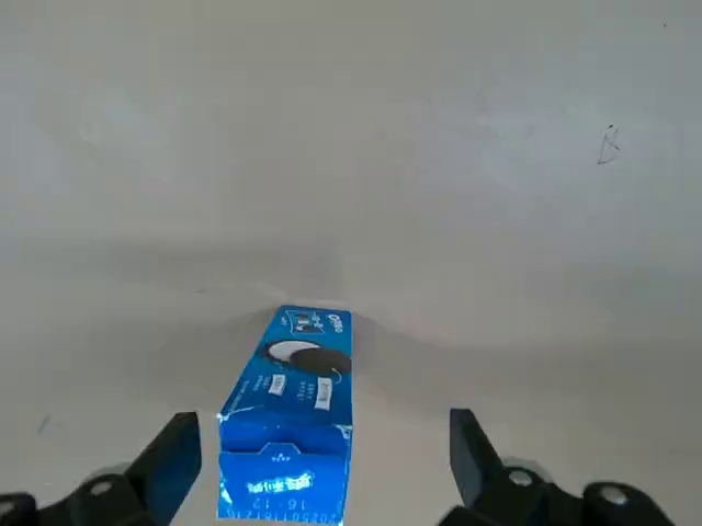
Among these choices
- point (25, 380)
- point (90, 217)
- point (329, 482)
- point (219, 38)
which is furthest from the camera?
point (25, 380)

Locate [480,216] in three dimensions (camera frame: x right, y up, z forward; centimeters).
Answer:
(10.5, 4.0, 34.6)

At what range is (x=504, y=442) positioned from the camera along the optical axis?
1.236 ft

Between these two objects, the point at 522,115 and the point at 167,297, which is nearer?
the point at 522,115

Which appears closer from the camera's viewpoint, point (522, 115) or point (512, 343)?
point (522, 115)

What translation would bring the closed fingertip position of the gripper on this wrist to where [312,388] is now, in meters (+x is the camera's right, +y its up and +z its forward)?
(-0.012, -0.008, 0.061)

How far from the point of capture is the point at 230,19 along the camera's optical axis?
32.3cm

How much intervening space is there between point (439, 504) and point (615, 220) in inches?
11.55

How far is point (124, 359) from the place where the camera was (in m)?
0.367

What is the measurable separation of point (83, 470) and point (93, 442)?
31mm

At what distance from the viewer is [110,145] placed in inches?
13.34

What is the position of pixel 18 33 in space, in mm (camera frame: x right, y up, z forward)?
(-258, 179, 326)

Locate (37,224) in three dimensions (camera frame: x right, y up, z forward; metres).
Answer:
(-0.261, 0.034, 0.349)

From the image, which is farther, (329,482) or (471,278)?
(471,278)

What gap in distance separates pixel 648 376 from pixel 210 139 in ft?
1.385

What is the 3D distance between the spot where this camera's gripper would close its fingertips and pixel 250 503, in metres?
0.076

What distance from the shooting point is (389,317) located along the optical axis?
0.359 meters

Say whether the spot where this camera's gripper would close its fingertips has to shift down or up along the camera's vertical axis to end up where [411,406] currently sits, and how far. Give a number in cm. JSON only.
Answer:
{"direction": "down", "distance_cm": 6.9}

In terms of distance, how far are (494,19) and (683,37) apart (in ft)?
0.476

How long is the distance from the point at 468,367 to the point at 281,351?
18.4cm

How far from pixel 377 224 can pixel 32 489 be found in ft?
1.301

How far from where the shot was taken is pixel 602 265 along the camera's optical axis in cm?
35.1

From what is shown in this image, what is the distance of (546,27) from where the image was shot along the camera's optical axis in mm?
322

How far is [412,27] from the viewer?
1.061 feet

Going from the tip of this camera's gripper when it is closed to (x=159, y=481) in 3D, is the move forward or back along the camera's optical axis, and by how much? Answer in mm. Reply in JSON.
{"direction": "back", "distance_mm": 45}

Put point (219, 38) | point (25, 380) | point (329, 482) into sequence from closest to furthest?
point (329, 482) → point (219, 38) → point (25, 380)

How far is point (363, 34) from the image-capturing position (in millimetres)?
324
